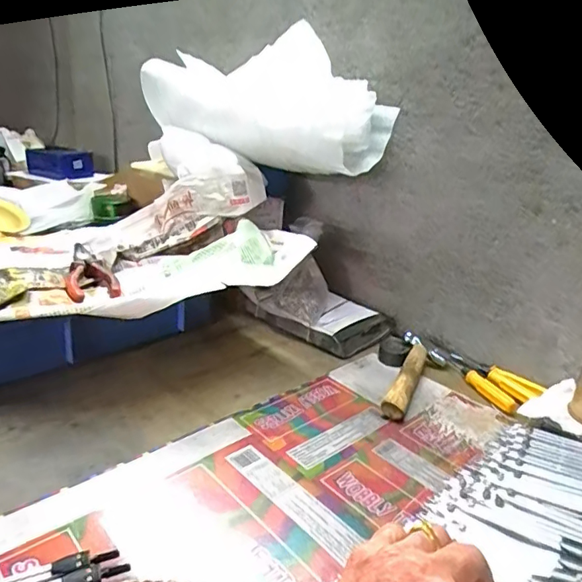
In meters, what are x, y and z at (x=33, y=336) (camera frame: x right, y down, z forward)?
(-0.258, 0.045, 0.504)

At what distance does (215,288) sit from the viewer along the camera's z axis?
512 millimetres

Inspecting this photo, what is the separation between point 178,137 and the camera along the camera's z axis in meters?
0.689

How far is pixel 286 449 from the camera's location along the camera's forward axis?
0.467 meters

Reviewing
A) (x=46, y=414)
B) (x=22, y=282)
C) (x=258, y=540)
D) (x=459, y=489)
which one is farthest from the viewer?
(x=22, y=282)

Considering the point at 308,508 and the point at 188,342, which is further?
the point at 188,342

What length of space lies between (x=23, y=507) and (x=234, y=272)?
0.909 feet

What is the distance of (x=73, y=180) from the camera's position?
1.043m

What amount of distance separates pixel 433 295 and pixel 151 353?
369 mm

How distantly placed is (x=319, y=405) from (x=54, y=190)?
0.747 metres

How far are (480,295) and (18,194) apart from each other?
0.797 meters

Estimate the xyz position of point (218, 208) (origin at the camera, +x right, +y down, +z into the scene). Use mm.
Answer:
(-93, -106, 646)

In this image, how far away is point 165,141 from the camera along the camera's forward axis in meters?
0.721

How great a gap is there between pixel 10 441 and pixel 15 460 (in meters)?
0.028

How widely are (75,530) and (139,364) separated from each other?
246 mm

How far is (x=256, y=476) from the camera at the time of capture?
0.431 meters

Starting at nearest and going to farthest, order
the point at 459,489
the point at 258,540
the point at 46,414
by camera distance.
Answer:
1. the point at 258,540
2. the point at 459,489
3. the point at 46,414

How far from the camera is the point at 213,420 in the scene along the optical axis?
0.501m

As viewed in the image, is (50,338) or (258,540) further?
(50,338)

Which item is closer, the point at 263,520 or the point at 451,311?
the point at 263,520

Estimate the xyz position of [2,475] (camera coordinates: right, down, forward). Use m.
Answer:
(-0.239, 0.153, 0.416)

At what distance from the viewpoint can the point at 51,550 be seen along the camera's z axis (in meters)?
0.355

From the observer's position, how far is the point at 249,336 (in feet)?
2.253
